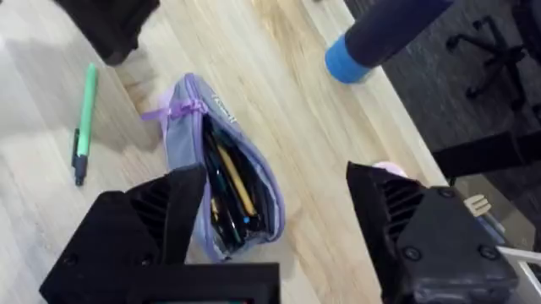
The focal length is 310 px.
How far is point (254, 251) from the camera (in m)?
0.392
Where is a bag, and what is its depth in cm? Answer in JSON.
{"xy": [235, 167], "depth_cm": 37.5}
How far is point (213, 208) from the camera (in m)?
0.352
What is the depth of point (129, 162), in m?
0.363
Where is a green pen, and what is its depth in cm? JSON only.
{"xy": [81, 143], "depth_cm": 34.2}
